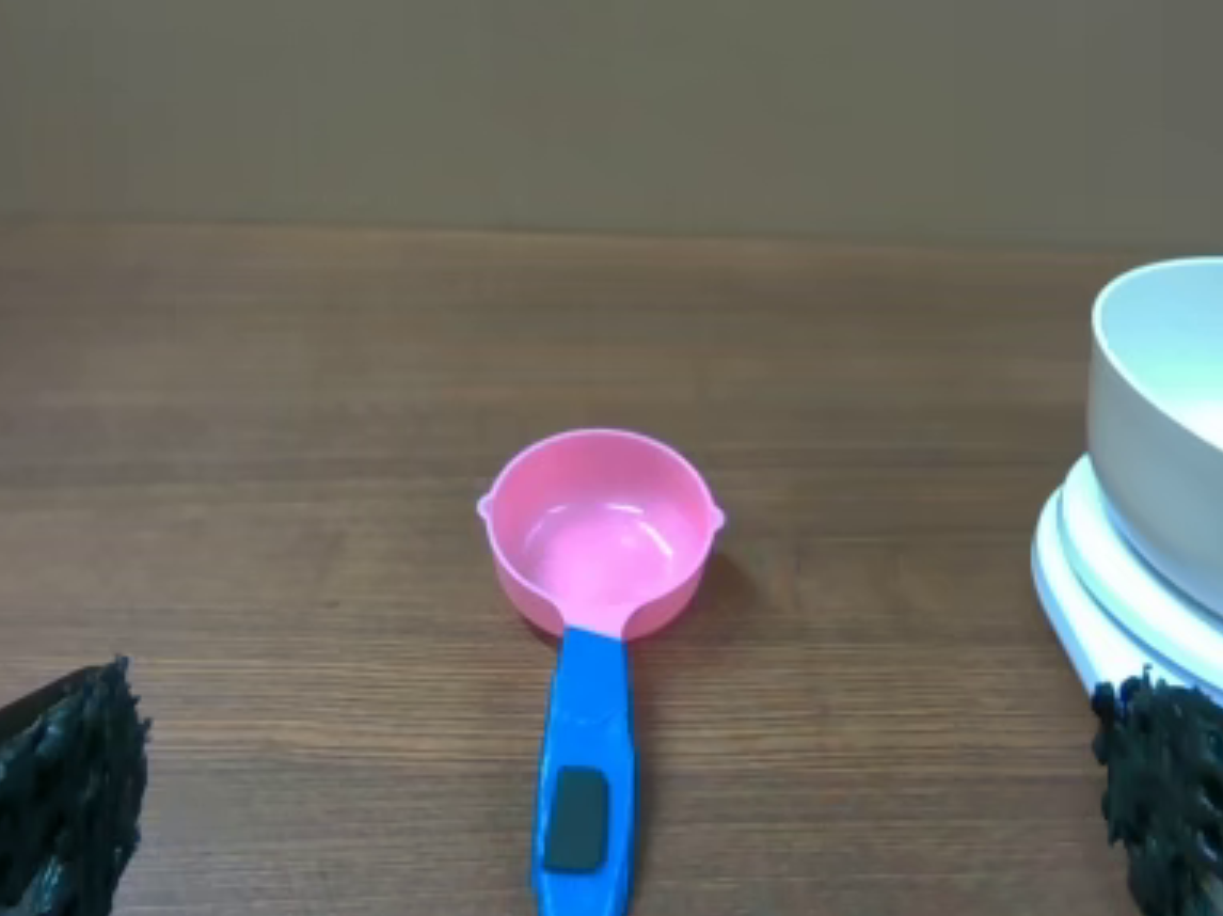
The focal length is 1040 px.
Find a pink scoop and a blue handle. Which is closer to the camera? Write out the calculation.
Pink scoop: at (600, 510), depth ~ 36.9 cm
Blue handle: at (587, 751), depth ~ 27.4 cm
Depths: 27.4 < 36.9
Closer to the camera: blue handle
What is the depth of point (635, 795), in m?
0.27
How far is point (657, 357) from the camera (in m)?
0.50
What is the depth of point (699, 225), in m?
0.63
